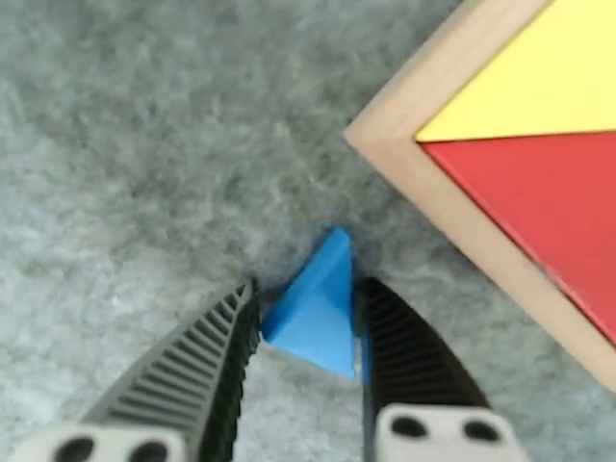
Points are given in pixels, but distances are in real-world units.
**Distance from the point at (540, 265) to the point at (168, 346)?**
About 8.7 cm

**Range to the blue triangle seen at (319, 309)?**
About 10.8 cm

**Work out how far the point at (73, 82) is from the camera's viewpoint.**
About 9.1 cm

**Find how much deeper the point at (540, 265) is than the point at (484, 38) in this image.**
About 2.2 cm

**Distance of the blue triangle seen at (319, 309) relative to the point at (57, 148)?**
About 7.0 cm

